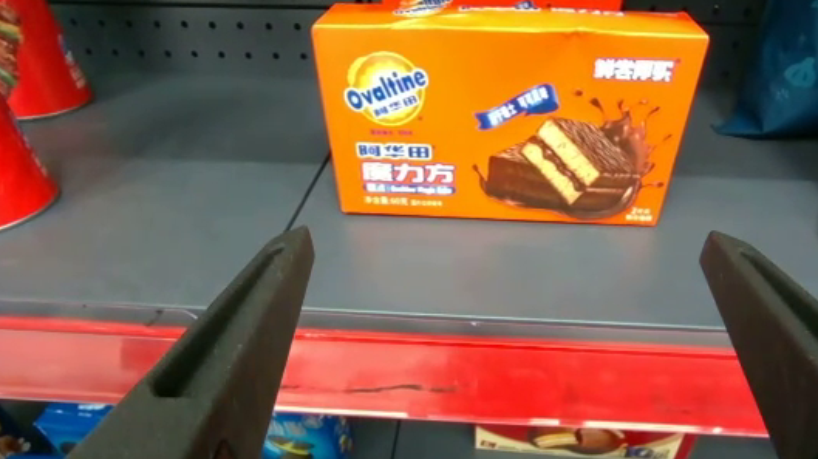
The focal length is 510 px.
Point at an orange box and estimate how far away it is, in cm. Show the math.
Position in the image: (506, 112)
Opposite edges: (323, 105), (685, 120)
Span in the image = √((685 - 323)² + (120 - 105)²) = 362 px
Physical span ≈ 16.6 cm
Distance from the camera = focal length × physical span / span in the image = 510 × 16.6 / 362 = 23.4 cm
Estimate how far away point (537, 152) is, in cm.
24.4
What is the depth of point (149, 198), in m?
0.290
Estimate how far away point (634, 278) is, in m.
0.240
